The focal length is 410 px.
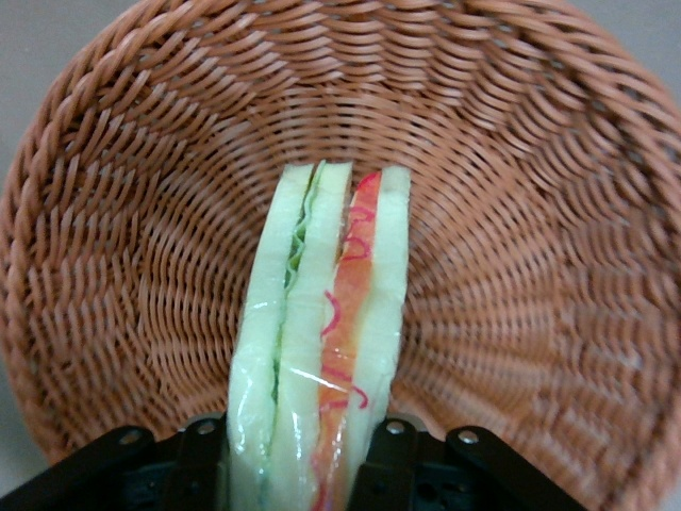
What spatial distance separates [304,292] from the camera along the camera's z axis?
0.421 feet

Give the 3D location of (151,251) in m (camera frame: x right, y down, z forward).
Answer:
(-0.098, -0.005, 0.209)

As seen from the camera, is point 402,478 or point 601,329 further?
point 601,329

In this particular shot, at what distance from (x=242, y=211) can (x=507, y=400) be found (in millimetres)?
164

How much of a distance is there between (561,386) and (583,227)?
0.080 meters

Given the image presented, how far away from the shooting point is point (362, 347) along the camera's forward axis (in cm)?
12.0

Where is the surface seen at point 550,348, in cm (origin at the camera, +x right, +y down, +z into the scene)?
(10.2, 4.3, 20.2)

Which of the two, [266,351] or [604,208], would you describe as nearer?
[266,351]

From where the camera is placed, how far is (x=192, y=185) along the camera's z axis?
0.660 feet

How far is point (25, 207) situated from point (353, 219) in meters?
0.133

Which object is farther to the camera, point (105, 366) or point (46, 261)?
point (105, 366)

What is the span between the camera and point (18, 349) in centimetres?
18.0

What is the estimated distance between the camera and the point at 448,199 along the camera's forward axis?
0.623 feet

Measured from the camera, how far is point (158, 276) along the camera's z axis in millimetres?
212

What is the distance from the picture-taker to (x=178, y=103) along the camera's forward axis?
0.574ft

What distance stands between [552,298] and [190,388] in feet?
0.626

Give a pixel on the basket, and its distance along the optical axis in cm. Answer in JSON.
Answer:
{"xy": [512, 213], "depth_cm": 19.0}

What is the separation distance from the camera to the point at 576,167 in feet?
0.544
